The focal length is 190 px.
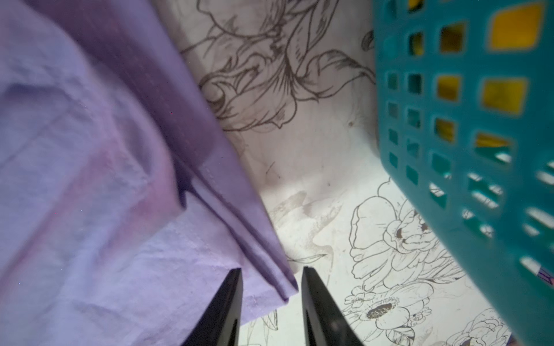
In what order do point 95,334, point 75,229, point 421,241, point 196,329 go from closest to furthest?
point 196,329 < point 75,229 < point 95,334 < point 421,241

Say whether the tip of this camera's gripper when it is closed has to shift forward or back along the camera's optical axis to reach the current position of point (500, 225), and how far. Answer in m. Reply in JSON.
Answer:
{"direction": "back", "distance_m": 0.051}

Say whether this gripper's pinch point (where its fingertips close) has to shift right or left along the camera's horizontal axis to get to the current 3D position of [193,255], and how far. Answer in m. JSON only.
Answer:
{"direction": "left", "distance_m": 0.044}

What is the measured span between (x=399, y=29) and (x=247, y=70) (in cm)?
5.6

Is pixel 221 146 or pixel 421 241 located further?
pixel 421 241

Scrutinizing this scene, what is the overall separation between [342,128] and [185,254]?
104 mm

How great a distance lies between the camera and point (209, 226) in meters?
0.10

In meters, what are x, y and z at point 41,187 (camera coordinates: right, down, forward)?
(-0.089, 0.006, 0.075)

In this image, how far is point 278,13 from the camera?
77 millimetres

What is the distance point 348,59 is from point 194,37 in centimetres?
6.6

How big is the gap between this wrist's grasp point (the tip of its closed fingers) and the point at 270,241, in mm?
24

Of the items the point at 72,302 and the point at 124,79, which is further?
the point at 72,302

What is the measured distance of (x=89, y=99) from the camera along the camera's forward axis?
70 mm

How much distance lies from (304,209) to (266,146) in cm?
4.3

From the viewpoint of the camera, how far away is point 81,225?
83 millimetres

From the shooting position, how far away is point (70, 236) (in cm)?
8.3

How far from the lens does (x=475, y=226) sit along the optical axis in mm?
52

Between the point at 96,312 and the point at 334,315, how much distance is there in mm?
122

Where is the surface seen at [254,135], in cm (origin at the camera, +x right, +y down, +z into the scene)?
(-0.8, -1.5, 9.3)

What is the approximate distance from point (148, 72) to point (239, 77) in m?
0.04

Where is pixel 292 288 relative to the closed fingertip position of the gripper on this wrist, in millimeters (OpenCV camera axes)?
(12, 23, 34)

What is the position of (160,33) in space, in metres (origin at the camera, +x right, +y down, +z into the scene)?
(-0.042, -0.047, 0.072)

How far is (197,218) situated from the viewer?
0.10 metres

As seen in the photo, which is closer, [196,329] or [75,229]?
[196,329]

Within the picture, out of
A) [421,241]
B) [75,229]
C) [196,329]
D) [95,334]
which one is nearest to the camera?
[196,329]

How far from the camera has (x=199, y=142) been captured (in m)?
0.09

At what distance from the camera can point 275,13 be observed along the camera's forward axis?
7.7 centimetres
